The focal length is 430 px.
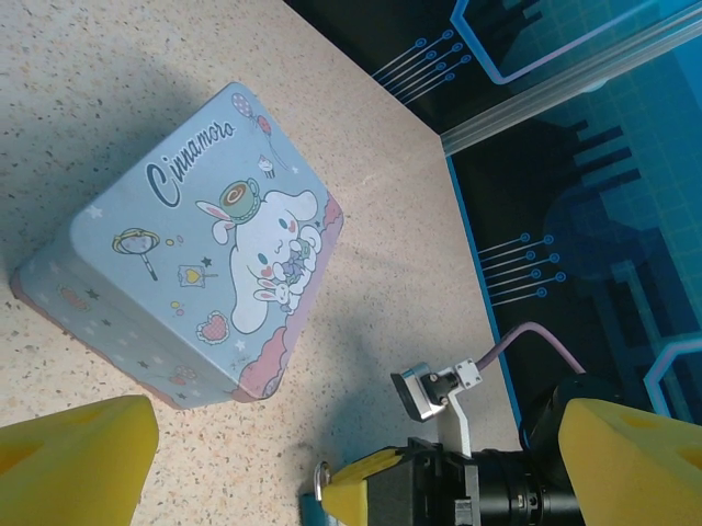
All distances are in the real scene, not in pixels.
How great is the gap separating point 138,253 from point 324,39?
0.507m

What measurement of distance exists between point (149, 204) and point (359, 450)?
28.6 cm

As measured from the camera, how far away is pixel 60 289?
0.194 meters

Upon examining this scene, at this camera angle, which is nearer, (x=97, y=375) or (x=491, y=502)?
(x=97, y=375)

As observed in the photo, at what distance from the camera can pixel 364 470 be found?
309 mm

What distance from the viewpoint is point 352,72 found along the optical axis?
0.636 metres

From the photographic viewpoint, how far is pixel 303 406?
13.59 inches

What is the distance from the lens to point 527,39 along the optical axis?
0.704 meters

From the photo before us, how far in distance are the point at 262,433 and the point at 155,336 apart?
140 millimetres

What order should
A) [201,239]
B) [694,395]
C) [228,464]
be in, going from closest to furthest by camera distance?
[201,239], [228,464], [694,395]

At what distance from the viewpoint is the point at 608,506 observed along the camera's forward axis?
77 millimetres

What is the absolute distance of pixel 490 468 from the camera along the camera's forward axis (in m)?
0.304

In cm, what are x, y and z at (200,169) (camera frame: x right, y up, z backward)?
(-8.3, 5.1, -23.4)

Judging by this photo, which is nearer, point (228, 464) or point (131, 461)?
point (131, 461)

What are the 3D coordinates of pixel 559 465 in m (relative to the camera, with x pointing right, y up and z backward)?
(0.139, -0.135, -0.281)

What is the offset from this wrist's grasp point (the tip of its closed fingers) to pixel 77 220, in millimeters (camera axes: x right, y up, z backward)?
(-114, 51, -81)

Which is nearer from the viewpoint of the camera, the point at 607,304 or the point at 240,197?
the point at 240,197

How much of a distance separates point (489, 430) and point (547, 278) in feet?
1.034

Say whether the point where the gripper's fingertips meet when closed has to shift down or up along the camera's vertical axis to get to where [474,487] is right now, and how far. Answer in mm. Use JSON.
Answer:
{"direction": "down", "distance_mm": 112}

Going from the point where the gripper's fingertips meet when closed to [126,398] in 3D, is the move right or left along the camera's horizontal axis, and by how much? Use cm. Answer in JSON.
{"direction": "left", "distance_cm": 4.7}

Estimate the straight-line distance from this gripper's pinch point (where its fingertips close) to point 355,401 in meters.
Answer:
0.321

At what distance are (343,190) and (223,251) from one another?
11.52 inches

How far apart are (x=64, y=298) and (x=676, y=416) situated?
81.1cm

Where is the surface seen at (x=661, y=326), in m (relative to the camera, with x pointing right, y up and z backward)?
(0.498, -0.102, -0.676)

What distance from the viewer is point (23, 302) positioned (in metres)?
0.214

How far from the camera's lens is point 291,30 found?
0.525m

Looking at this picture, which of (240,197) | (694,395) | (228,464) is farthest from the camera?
(694,395)
